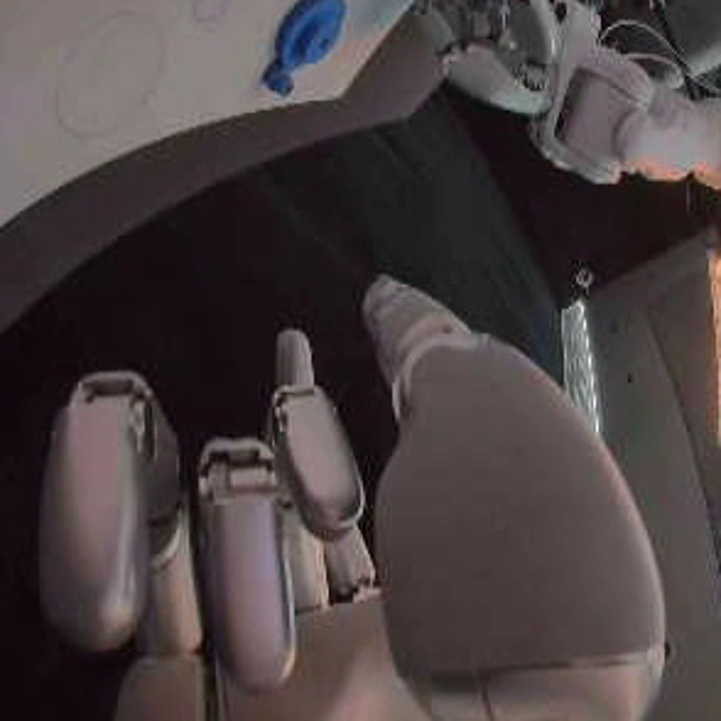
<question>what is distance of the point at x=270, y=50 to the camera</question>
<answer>Approx. 21.4 centimetres</answer>
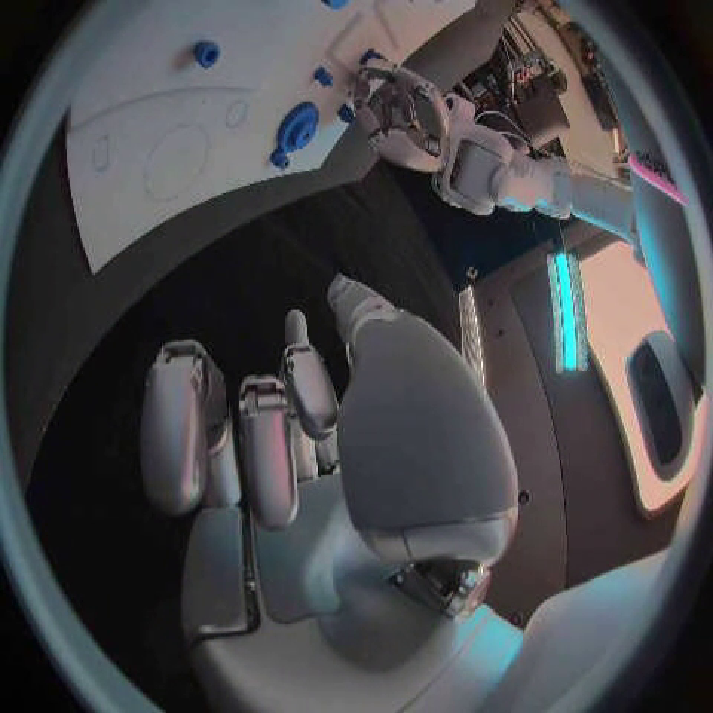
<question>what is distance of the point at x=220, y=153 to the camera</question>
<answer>Approx. 13.5 centimetres</answer>
